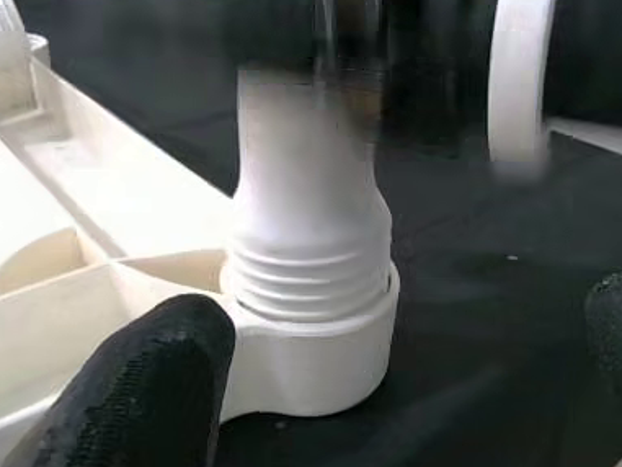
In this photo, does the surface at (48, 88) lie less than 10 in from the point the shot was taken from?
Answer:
no
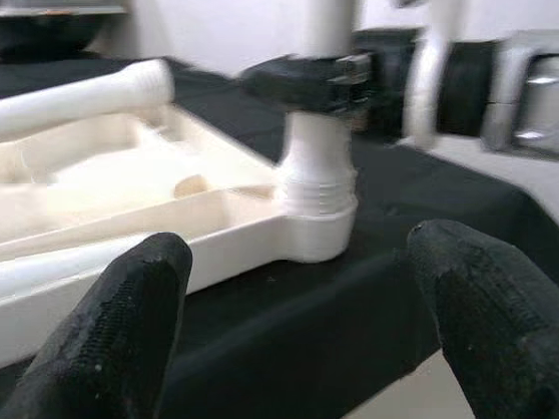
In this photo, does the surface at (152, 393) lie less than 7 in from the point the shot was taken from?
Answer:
yes
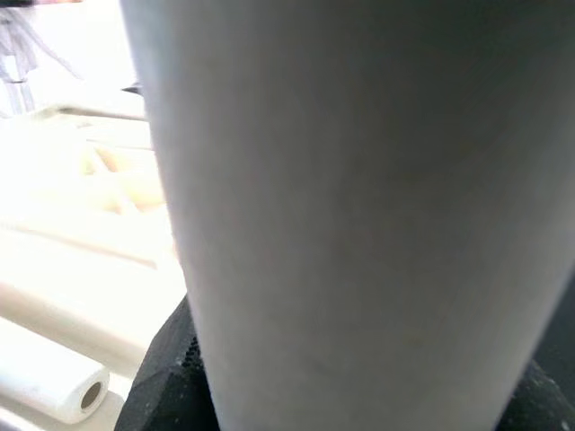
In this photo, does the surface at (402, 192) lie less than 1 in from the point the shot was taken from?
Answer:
no
